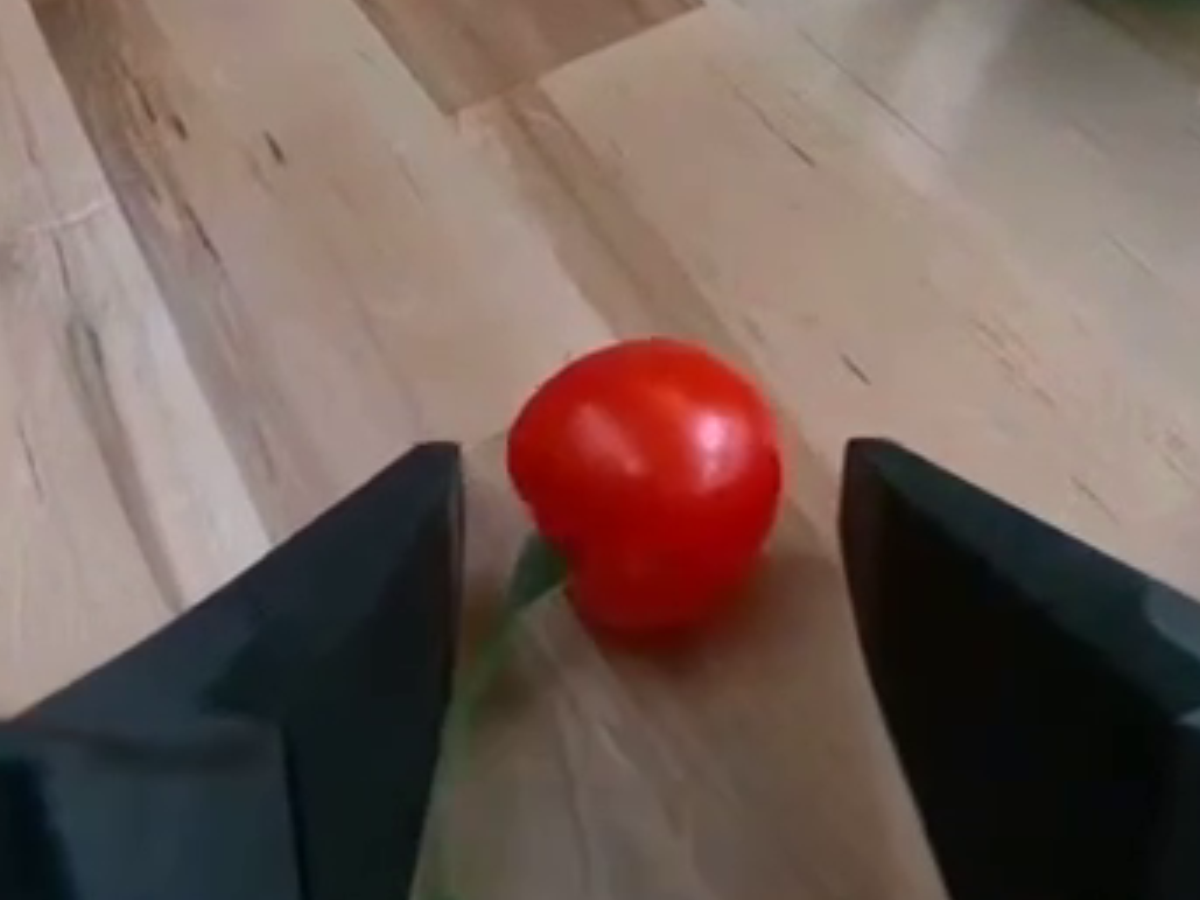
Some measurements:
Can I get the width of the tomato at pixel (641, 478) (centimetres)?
2.2
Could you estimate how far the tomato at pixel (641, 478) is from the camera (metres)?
0.097
